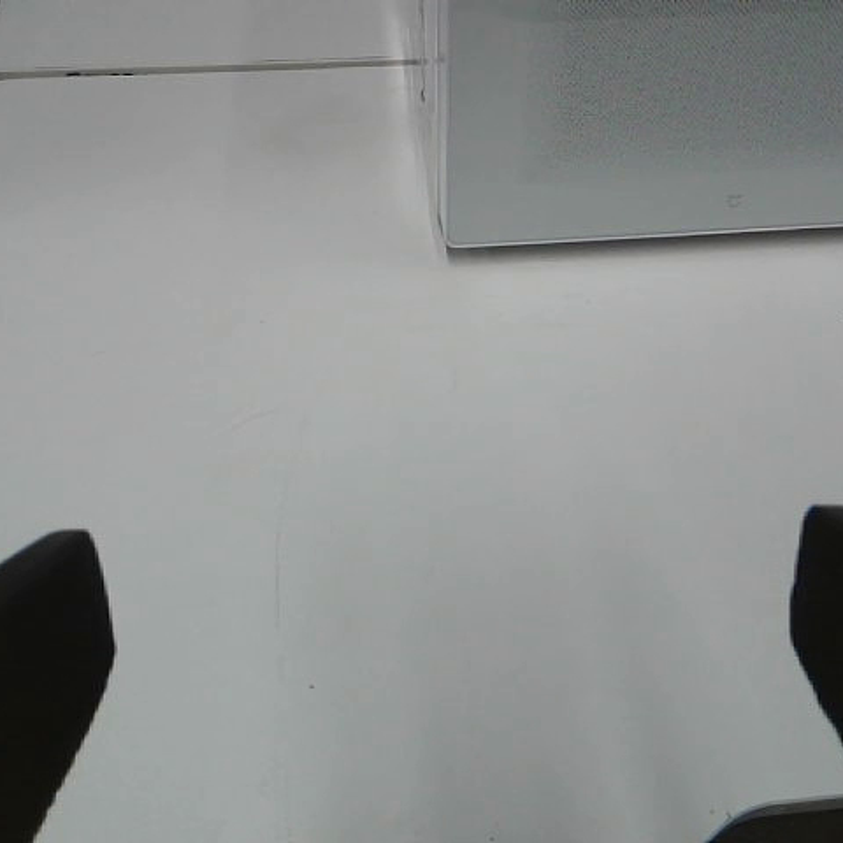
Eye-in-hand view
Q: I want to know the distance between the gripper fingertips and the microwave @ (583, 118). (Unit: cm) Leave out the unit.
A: 39.7
